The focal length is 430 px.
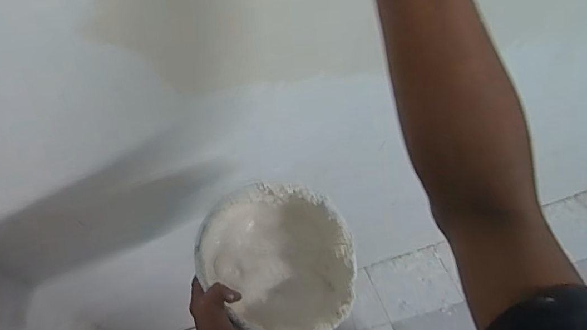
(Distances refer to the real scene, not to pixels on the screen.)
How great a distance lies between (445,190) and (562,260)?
0.082m

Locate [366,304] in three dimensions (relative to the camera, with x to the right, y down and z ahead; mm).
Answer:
(252, 491, 1517)

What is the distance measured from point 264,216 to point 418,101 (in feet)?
1.039

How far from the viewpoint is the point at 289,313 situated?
0.521 meters

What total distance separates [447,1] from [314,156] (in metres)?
0.645

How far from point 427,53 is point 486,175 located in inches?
3.52

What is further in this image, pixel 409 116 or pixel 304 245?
pixel 304 245

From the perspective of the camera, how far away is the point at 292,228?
57.0 centimetres

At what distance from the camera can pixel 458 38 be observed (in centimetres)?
26.8

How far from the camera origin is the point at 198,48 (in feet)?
1.445

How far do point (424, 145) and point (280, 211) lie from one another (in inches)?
11.37

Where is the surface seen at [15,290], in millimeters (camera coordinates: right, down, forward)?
(-454, 205, 643)

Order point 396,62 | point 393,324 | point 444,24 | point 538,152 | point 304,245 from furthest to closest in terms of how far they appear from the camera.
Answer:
point 538,152
point 393,324
point 304,245
point 396,62
point 444,24

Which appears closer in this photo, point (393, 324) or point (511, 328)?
point (511, 328)

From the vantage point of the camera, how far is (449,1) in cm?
25.9

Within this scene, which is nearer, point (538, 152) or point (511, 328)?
point (511, 328)

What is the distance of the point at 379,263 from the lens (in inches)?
60.80

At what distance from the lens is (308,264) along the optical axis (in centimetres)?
54.9

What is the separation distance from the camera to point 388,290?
1512 millimetres

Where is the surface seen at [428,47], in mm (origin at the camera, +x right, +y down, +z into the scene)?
(82, -72, 280)

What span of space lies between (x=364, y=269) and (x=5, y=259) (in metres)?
1.192

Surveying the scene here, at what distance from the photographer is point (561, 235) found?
1736 millimetres

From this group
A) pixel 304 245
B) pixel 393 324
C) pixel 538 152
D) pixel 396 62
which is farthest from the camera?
pixel 538 152
